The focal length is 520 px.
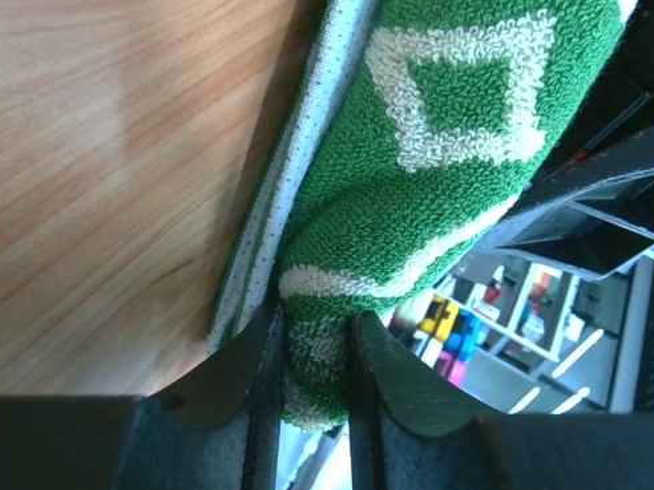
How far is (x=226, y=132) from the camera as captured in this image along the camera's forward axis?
104 mm

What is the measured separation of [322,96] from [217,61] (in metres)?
0.030

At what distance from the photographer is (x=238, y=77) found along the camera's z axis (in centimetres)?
9.7

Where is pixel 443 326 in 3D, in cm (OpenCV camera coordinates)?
(103.0, 71.9, 463.5)

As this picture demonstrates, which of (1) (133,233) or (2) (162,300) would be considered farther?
(2) (162,300)

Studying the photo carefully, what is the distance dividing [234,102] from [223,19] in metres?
0.019

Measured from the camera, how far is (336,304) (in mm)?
122

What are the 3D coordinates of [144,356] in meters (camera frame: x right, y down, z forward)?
(-0.043, 0.026, 0.121)

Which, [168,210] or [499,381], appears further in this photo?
[499,381]

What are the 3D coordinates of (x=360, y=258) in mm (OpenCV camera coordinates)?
(7, 3, 116)

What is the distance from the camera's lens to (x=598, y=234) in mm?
187

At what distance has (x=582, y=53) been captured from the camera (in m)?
0.102

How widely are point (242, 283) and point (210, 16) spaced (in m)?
0.072

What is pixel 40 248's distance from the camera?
7.2 cm

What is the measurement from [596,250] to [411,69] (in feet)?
0.397

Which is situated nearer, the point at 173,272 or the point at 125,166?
the point at 125,166

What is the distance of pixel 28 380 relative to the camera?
0.279 feet

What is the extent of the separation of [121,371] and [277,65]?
0.075m

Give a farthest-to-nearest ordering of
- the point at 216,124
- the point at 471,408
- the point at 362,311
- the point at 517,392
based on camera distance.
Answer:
the point at 517,392, the point at 362,311, the point at 216,124, the point at 471,408

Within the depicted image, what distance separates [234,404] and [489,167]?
2.79 inches

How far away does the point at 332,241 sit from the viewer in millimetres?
118

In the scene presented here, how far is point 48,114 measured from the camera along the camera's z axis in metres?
0.062

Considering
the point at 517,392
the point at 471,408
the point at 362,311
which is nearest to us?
the point at 471,408
